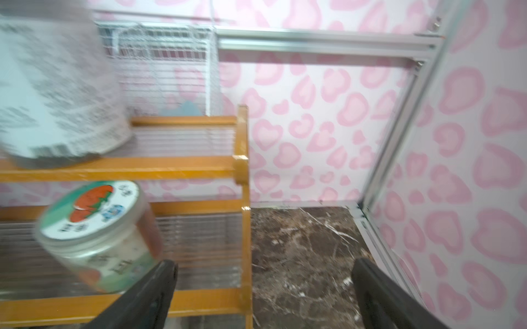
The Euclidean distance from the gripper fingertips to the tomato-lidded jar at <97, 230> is 15.7 cm.
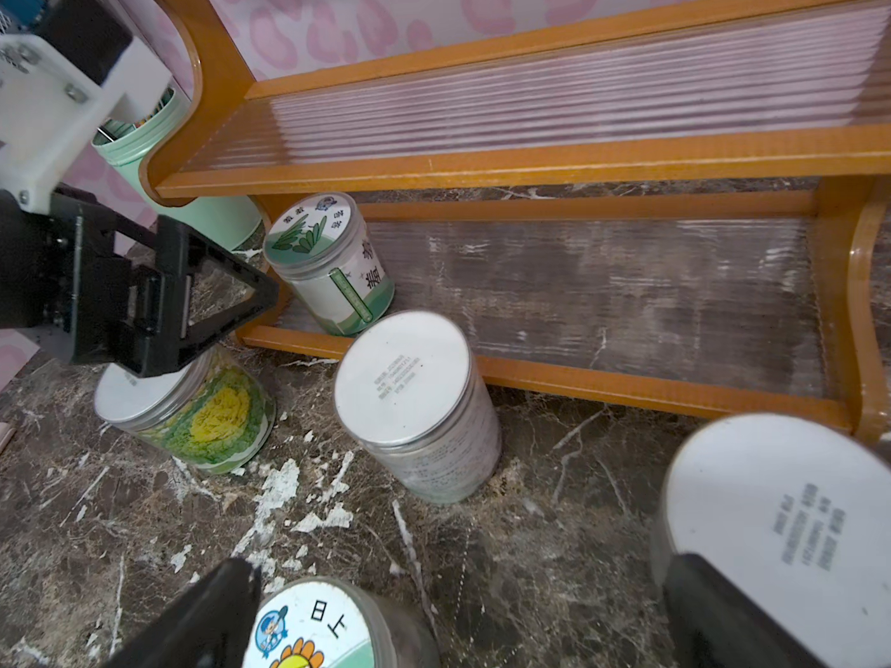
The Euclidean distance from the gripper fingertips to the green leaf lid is 27.8 cm.
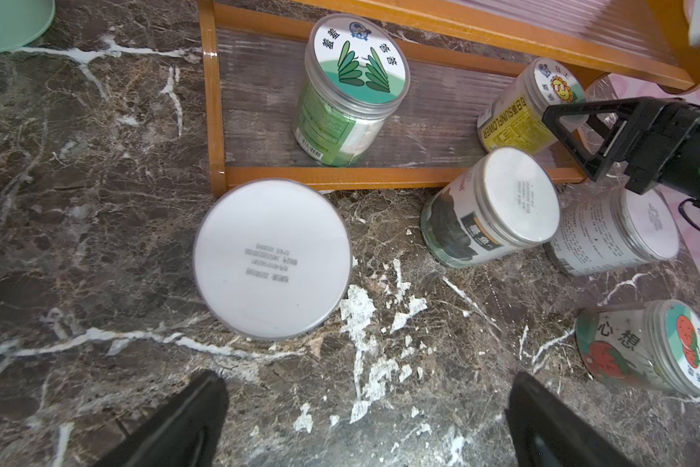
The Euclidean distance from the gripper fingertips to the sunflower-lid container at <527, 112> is 32.3 cm.
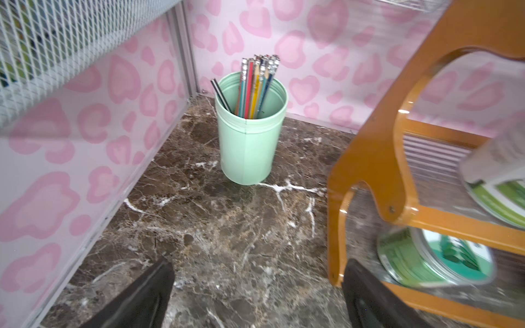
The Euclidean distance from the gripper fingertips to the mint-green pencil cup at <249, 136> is 17.3 cm.
